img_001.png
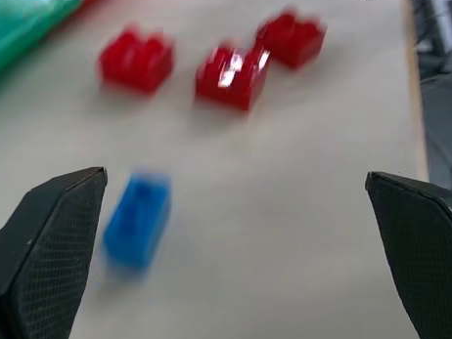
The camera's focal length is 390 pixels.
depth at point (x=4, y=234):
6.4 cm.
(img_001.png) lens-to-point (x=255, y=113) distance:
21.7 cm.
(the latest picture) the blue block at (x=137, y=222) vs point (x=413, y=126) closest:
The blue block at (x=137, y=222).
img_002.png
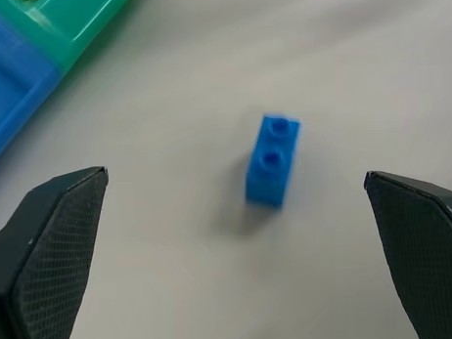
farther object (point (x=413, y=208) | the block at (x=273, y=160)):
The block at (x=273, y=160).
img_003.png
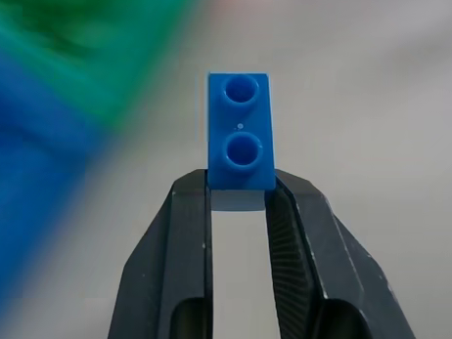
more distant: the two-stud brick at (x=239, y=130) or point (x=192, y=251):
The two-stud brick at (x=239, y=130).
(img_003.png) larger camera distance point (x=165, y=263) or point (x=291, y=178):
Point (x=291, y=178).
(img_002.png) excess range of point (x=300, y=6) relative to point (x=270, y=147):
8.4 cm.
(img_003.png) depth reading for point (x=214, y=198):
9.1 cm.
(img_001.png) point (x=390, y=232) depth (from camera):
9.3 cm.
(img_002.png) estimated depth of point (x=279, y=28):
23.0 cm.
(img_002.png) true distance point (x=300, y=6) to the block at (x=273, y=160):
13.3 cm.
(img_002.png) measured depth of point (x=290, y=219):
16.0 cm.
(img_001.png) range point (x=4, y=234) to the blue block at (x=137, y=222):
7.7 cm.
